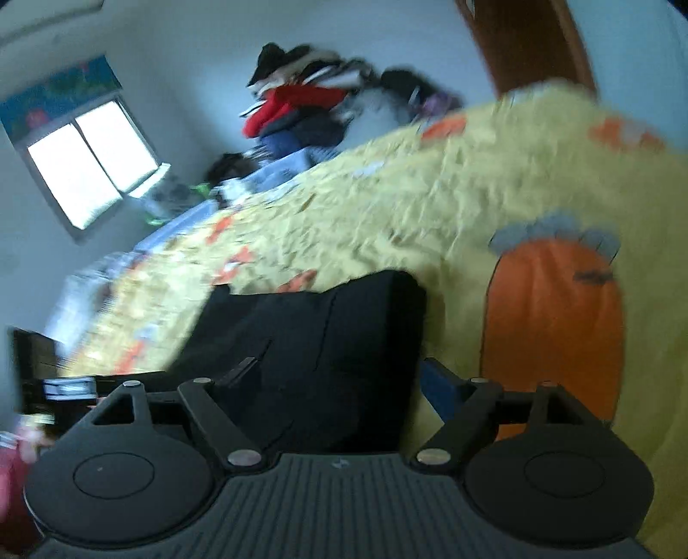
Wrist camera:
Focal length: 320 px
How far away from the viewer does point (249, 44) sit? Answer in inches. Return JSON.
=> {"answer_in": 78.5}
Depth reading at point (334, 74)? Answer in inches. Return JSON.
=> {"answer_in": 69.3}
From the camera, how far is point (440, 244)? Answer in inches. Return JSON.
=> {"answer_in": 10.3}
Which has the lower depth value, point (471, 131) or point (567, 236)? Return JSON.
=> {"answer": "point (567, 236)"}
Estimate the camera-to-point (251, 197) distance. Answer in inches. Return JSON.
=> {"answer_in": 34.9}
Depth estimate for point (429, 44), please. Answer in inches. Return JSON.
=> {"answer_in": 67.7}
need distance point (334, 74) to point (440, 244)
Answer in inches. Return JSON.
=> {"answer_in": 80.0}
